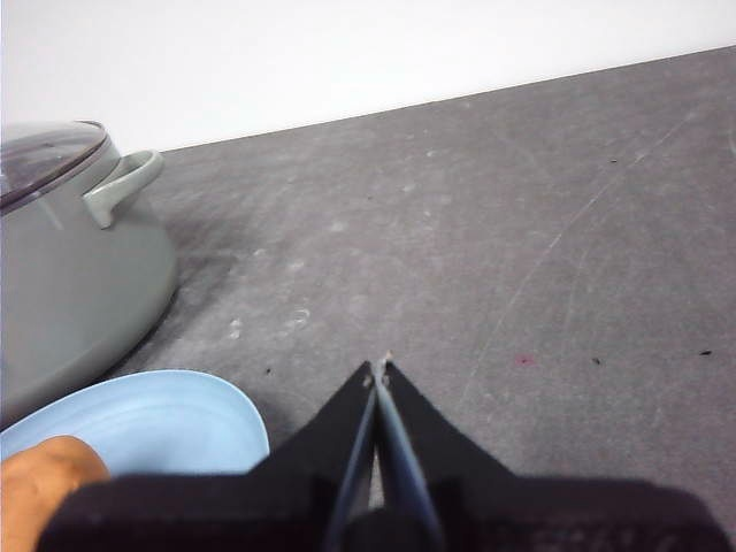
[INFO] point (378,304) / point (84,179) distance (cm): 20.5
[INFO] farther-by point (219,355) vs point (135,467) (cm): 7.4
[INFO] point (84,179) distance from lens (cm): 32.8
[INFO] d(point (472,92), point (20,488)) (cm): 66.2
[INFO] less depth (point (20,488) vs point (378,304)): point (20,488)
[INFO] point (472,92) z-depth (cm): 71.0
